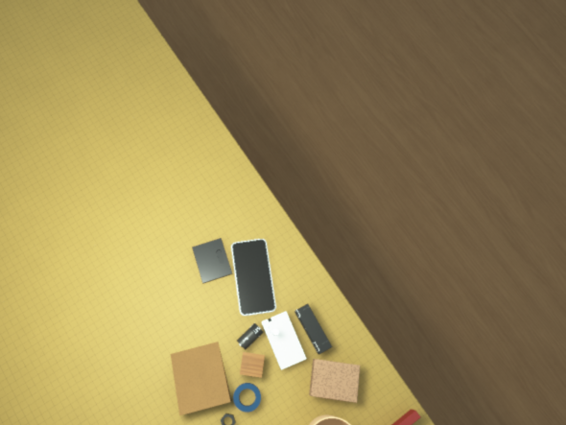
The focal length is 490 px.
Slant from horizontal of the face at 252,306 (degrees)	0 degrees
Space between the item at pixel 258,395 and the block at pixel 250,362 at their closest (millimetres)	14 mm
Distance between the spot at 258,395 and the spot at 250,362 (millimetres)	65 mm
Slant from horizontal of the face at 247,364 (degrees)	0 degrees
